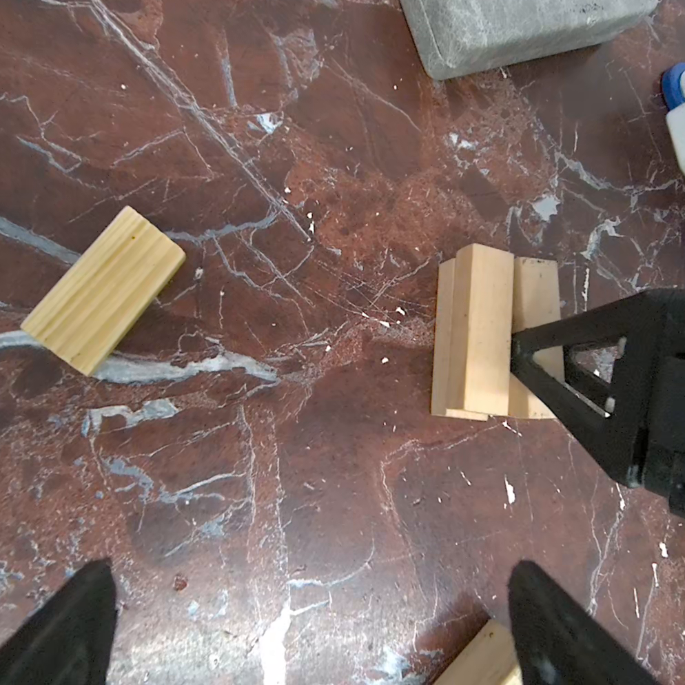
Approaching the grooved pale block at (482, 269) to sweep it over to the pale wood block at (129, 263): come at it from the right or left, in camera terms?
right
If every pixel's y is replaced by the image height minus y, which side of the pale wood block at (129, 263) does the grooved pale block at (482, 269) land on, right or left?
right
